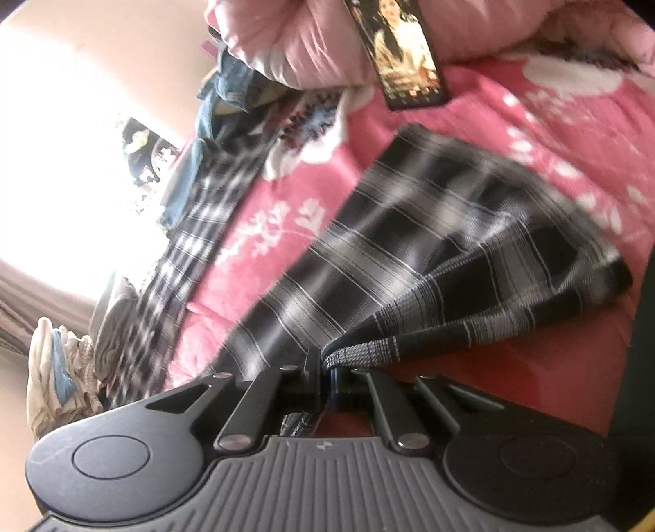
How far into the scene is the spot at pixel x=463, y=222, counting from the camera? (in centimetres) Roughly 17.9 cm from the viewpoint.
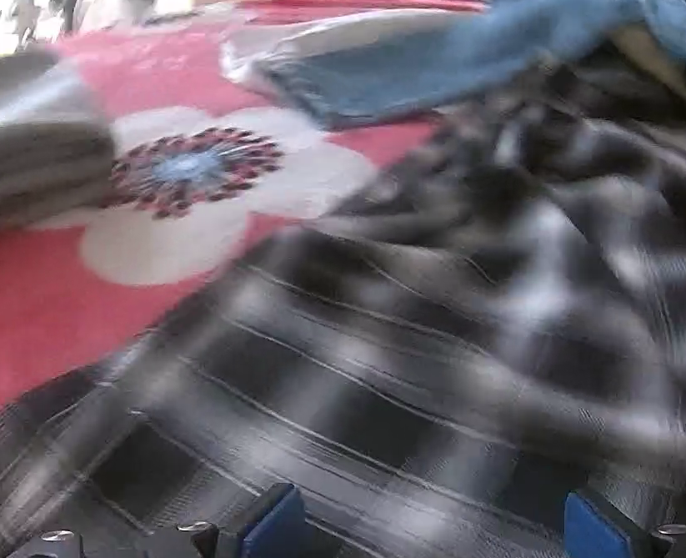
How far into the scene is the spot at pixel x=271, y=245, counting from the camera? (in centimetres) Roughly 28.2 cm from the viewpoint.
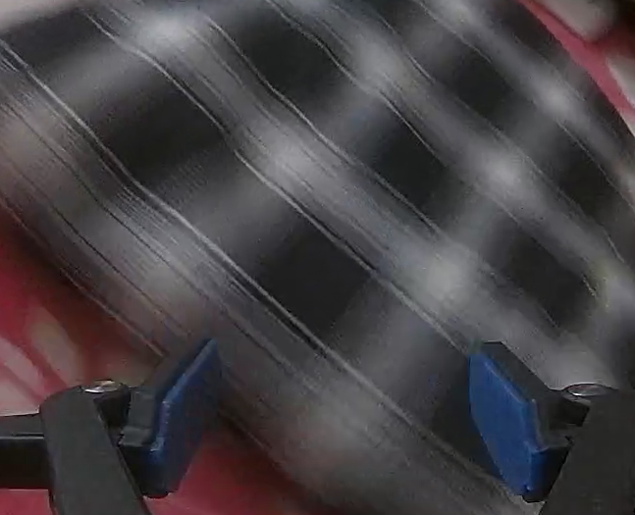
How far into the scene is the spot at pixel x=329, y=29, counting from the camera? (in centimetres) Roughly 25.0 cm from the viewpoint.
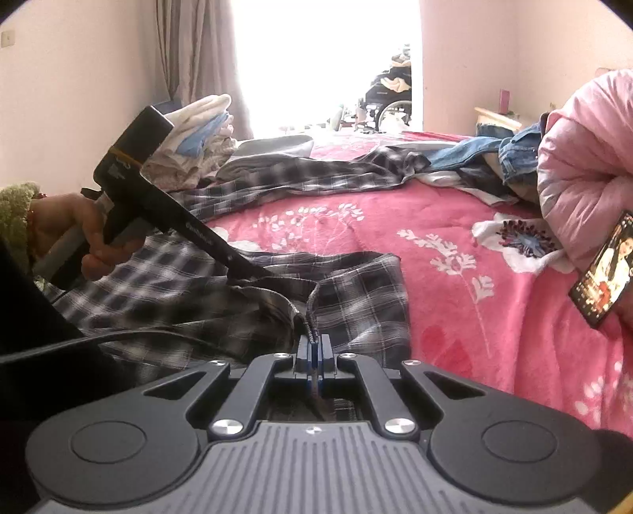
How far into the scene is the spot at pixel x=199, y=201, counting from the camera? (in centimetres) Roughly 58.1 cm from the viewpoint.
